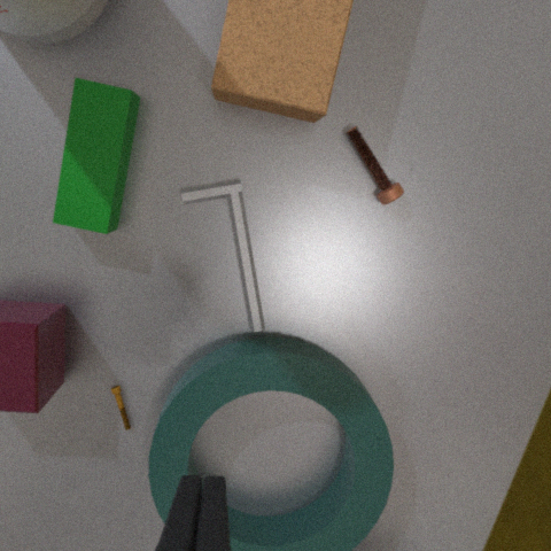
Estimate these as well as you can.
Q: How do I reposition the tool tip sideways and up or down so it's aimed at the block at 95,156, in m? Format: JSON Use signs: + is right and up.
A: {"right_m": -0.050, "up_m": 0.096}
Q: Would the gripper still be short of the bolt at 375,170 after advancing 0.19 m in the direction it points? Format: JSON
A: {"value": false}
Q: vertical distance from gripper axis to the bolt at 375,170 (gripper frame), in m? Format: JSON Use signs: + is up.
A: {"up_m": 0.091}
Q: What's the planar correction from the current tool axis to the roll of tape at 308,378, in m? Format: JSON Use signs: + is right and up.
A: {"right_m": 0.039, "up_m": 0.001}
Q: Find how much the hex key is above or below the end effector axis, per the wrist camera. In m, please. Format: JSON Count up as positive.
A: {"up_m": 0.059}
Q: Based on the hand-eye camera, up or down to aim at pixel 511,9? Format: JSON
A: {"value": "up"}
